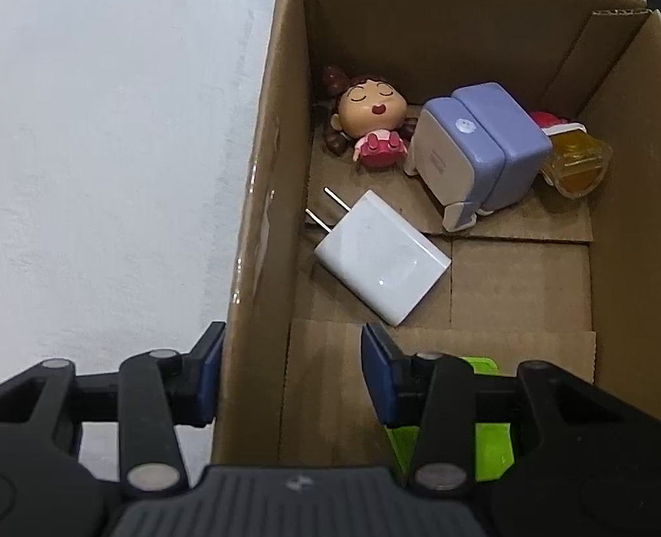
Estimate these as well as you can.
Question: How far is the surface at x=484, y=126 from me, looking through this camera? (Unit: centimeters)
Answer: ~17.7 centimeters

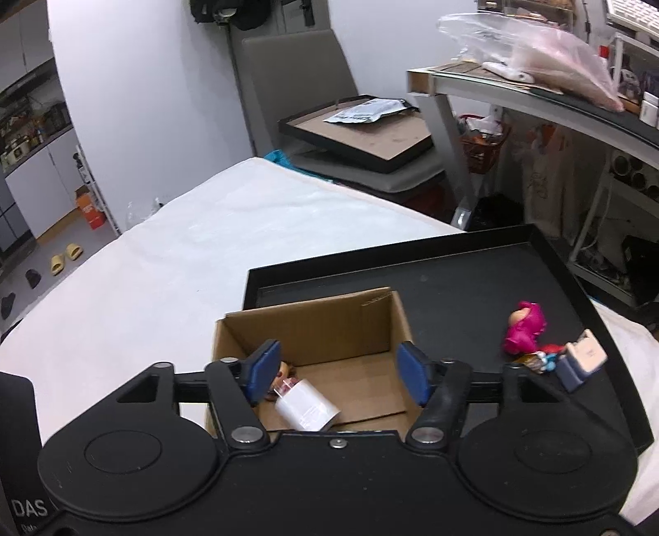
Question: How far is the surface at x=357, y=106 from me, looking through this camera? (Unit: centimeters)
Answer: ~80.3 centimeters

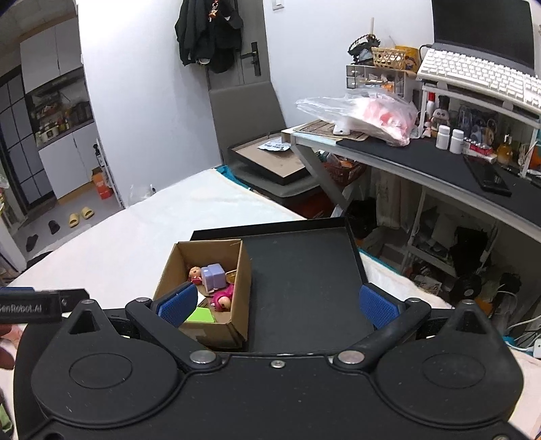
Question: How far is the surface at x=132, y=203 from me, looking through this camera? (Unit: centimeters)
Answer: ~154.4 centimeters

